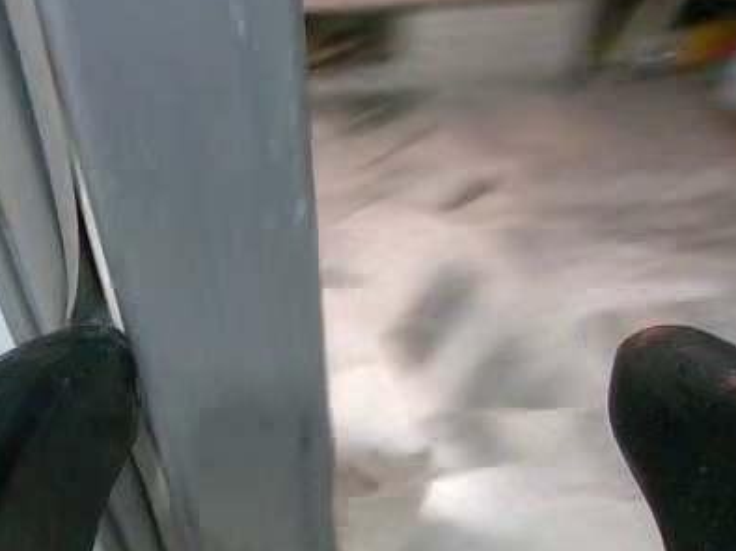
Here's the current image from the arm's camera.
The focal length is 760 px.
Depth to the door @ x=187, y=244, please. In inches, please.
3.5
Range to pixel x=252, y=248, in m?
0.092
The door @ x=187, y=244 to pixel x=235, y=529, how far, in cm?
5.3
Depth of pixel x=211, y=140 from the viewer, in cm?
8.4
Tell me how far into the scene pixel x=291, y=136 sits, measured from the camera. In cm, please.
8.7
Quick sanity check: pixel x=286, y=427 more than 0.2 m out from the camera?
No.
